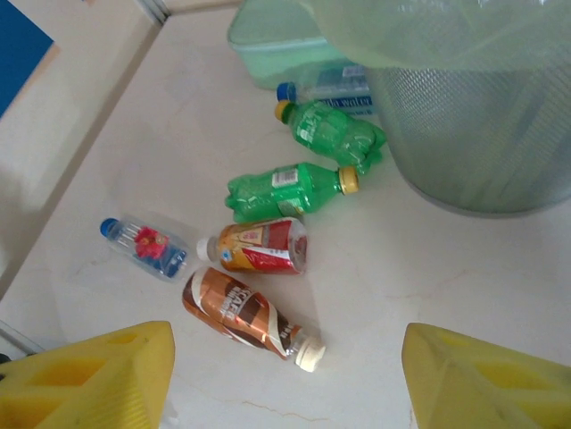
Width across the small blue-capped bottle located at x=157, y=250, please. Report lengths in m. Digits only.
0.052
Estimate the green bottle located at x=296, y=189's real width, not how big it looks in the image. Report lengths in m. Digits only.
0.058
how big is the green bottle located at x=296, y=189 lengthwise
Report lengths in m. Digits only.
0.161
